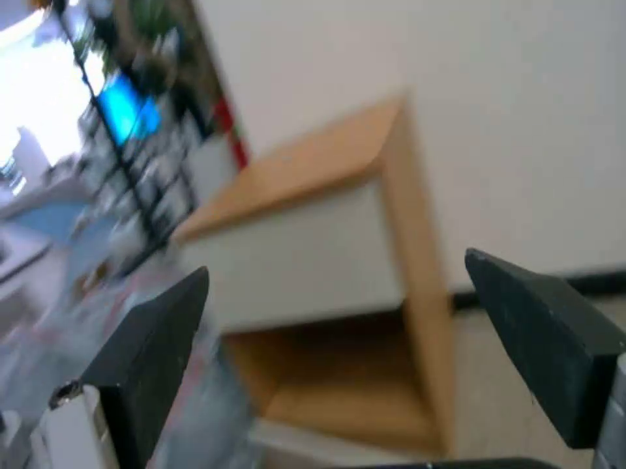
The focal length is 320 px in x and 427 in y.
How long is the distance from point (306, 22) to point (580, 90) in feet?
1.782

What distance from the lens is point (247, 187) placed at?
612 millimetres

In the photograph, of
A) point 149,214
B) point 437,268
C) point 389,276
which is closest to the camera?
point 389,276

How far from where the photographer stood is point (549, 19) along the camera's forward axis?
22.12 inches

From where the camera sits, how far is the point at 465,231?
752 millimetres

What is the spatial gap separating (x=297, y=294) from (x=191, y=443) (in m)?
0.315

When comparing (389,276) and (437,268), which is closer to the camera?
(389,276)

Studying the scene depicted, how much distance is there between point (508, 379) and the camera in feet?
2.120

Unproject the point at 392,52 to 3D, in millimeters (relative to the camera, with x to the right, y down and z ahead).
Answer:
(166, -294, 666)

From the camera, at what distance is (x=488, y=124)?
65.4cm

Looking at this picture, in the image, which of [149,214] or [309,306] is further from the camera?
[149,214]

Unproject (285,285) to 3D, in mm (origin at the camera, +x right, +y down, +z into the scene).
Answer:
(-45, 57, 527)

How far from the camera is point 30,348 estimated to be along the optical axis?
69.7 centimetres

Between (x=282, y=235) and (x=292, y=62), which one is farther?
(x=292, y=62)

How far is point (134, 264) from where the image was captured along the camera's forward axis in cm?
220.0

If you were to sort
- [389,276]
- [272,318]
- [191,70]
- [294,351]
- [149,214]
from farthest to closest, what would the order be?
1. [149,214]
2. [191,70]
3. [294,351]
4. [272,318]
5. [389,276]

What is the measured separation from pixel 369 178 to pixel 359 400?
0.396m

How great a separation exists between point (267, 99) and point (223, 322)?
430mm

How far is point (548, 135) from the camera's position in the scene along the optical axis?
625 mm

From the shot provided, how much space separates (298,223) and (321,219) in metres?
0.035

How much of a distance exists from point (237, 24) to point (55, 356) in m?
0.699

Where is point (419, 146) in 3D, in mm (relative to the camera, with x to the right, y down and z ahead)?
(238, -155, 713)

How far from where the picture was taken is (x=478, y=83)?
2.080ft
